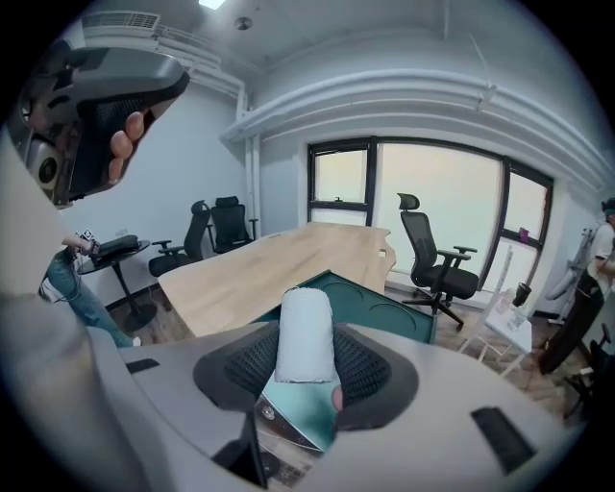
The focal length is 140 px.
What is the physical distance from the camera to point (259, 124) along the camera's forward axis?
1395 mm

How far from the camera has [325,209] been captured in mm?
2046

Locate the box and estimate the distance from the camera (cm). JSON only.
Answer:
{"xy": [383, 312], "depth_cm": 22.1}

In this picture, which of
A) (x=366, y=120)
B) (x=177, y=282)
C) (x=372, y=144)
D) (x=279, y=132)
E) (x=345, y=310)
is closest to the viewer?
(x=345, y=310)

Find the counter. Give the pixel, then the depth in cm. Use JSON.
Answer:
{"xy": [279, 260], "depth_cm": 57.3}

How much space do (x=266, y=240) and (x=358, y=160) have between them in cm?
158.6

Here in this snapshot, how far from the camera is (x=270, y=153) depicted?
188.0 centimetres

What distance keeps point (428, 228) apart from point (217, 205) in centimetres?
261.5

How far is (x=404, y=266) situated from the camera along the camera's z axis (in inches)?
68.60

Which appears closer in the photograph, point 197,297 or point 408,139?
point 197,297

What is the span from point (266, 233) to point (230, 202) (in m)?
0.78

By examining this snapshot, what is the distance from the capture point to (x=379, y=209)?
5.638 feet

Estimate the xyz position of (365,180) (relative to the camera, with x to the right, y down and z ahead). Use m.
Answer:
(0.706, -0.846, 1.656)

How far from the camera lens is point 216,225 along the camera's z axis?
1.73 metres

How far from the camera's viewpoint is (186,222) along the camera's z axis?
151.3 cm

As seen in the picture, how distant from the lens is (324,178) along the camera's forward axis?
6.277 feet

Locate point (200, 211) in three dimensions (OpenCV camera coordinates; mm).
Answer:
(-1176, -381, 1314)

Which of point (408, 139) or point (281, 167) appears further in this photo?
point (281, 167)

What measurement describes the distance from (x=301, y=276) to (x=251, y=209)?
1.95 m

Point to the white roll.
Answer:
(304, 322)
